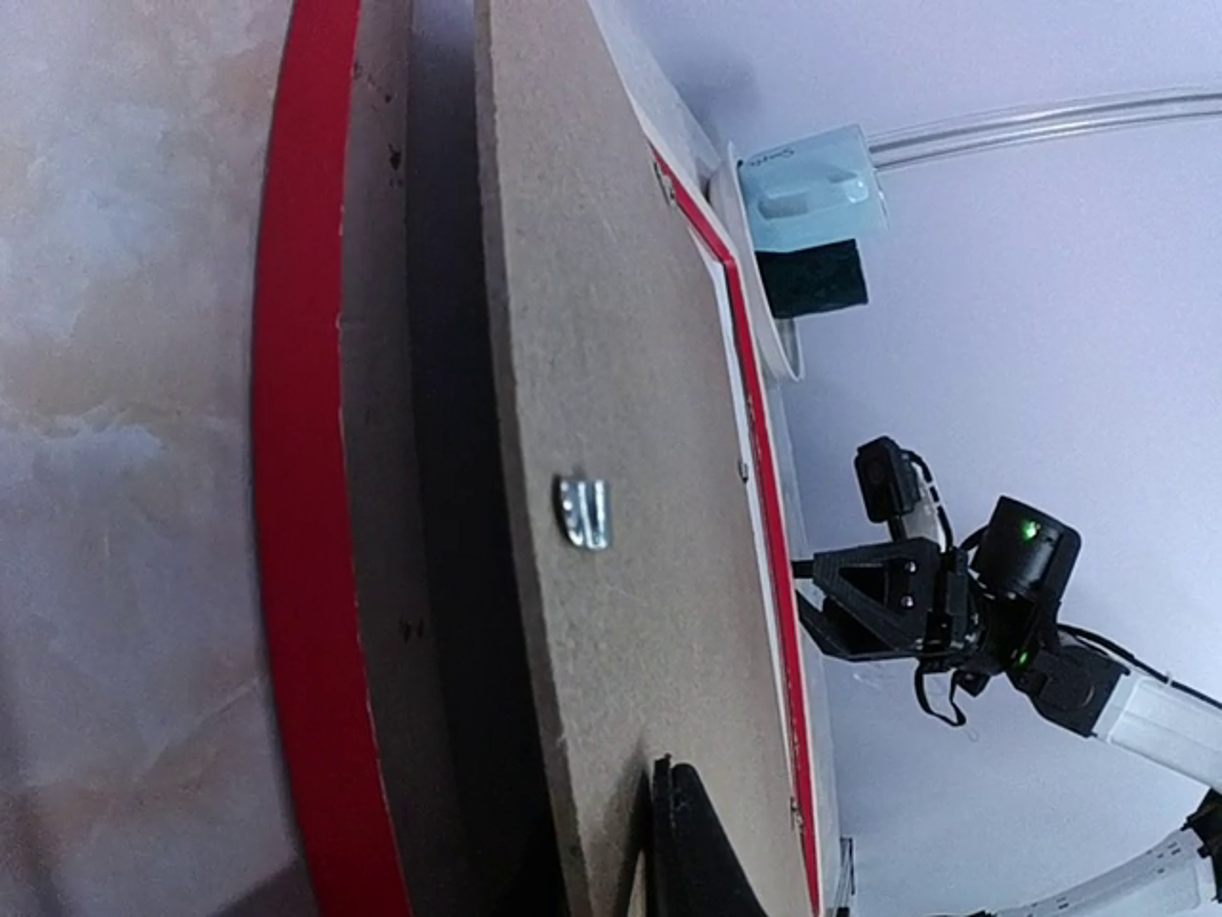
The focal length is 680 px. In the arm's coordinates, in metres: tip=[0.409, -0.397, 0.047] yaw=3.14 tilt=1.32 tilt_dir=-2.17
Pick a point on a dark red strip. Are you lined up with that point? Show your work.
Dark red strip: at (302, 530)
Where the gripper would land if lowered vertically: (426, 786)
Error right in the image ~ -0.042 m
Error up in the image ~ 0.033 m
Image right, in the arm's axes = (cos(yaw), sin(yaw)) = (cos(3.14), sin(3.14)) = (-1.000, 0.002)
Image up, in the arm's axes = (-sin(yaw), cos(yaw)) = (-0.002, -1.000)
Move = error right * image right + error up * image up = -0.042 * (-1.000, 0.002) + 0.033 * (-0.002, -1.000) = (0.042, -0.033) m
Target = tip + move = (0.409, -0.397) + (0.042, -0.033) = (0.451, -0.430) m
Distance to move = sqrt(0.042**2 + (-0.033)**2) = 0.053 m
Lined up (within 0.02 m)? 0.053 >= 0.02, so no
